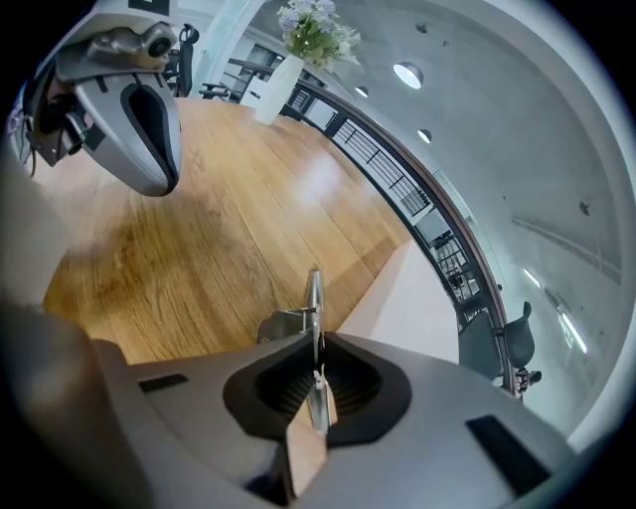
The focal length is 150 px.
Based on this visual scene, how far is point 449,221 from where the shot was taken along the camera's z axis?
556mm

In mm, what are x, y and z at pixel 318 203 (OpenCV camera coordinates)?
(-3, -104, 276)

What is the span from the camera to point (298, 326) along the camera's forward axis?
11.7 cm

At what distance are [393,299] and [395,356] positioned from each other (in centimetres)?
10.0

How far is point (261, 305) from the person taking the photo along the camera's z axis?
0.134m

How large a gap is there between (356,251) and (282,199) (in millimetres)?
155

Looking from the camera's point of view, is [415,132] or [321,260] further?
[415,132]

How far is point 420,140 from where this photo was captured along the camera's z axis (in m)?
3.776

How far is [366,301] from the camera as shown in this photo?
18.4 centimetres

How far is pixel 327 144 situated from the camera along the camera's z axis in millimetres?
571

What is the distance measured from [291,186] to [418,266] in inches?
11.34

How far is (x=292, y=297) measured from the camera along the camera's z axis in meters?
0.156

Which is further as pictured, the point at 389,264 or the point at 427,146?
the point at 427,146

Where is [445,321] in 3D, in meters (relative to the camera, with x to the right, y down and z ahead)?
(0.250, 0.128, 0.235)

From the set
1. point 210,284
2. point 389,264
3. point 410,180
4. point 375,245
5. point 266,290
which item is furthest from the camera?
point 410,180

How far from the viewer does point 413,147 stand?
403.2 centimetres

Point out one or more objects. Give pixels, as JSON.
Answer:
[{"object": "clip", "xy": [314, 290]}]

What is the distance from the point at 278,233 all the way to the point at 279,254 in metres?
0.031
